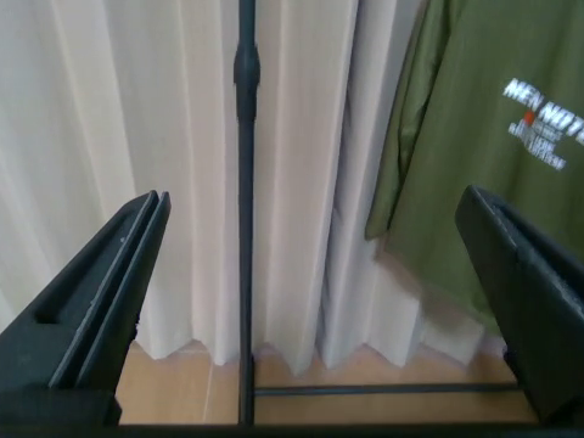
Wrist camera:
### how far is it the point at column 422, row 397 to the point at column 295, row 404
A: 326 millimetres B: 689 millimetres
A

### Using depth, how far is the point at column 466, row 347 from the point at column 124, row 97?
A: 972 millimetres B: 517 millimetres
A

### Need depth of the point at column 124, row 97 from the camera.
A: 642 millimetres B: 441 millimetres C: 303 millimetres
A

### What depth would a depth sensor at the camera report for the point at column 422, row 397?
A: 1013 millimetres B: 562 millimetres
A

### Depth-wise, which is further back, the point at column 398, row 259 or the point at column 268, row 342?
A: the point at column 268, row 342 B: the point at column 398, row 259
A

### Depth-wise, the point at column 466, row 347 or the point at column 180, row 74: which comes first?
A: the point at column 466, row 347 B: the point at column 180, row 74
B

